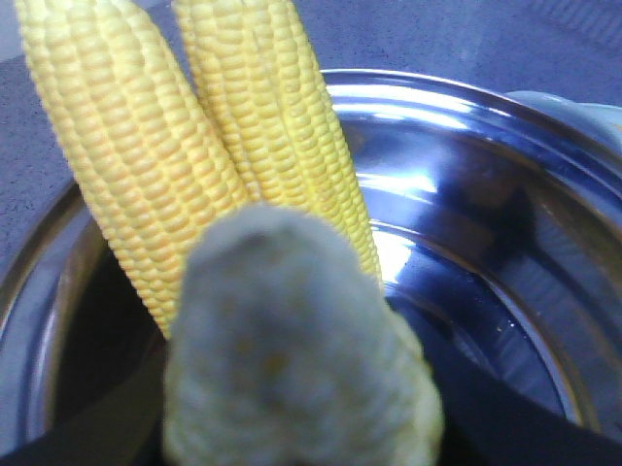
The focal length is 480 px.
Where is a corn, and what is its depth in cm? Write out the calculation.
Pixel: (156, 175)
Edge pixels: (74, 176), (201, 109)
Apparent size = sqrt((201 - 74)**2 + (176 - 109)**2) = 144 px
Actual size ~ 4.3 cm
Depth = focal length * actual size / apparent size = 480 * 4.3 / 144 = 14.3 cm
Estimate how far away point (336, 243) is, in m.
0.070
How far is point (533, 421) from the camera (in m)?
0.067
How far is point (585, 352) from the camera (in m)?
0.202
